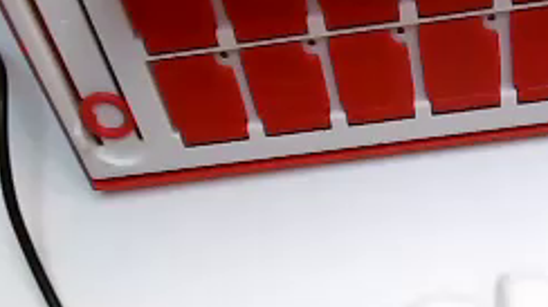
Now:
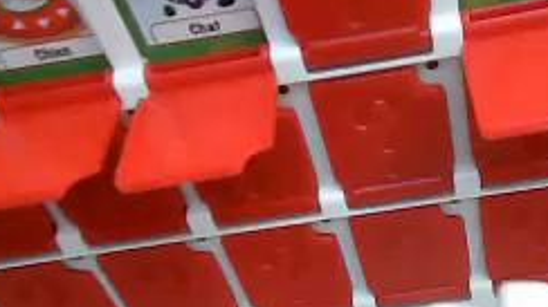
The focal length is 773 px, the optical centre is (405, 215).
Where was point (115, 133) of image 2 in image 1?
out of view
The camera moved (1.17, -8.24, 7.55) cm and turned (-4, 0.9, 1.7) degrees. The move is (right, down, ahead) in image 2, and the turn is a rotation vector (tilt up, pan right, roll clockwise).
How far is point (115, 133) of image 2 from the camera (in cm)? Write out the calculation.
Same point in image 1: out of view, so can't triangulate
Depth by eye ≈ 15.2 cm
